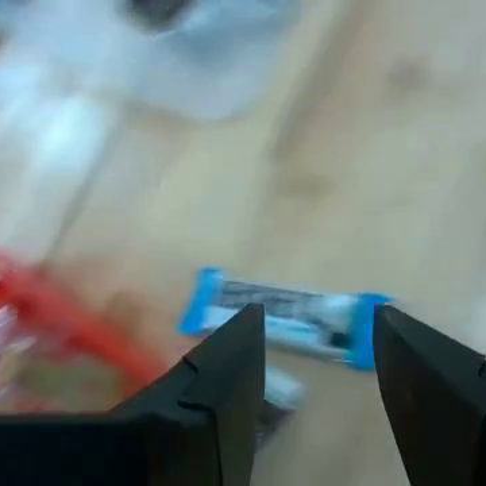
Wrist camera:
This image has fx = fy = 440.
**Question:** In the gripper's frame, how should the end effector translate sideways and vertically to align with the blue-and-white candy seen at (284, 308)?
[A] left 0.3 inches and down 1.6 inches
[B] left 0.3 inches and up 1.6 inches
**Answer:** [A] left 0.3 inches and down 1.6 inches

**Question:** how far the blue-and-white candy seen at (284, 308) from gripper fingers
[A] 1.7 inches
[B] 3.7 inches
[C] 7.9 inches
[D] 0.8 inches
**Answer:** [B] 3.7 inches

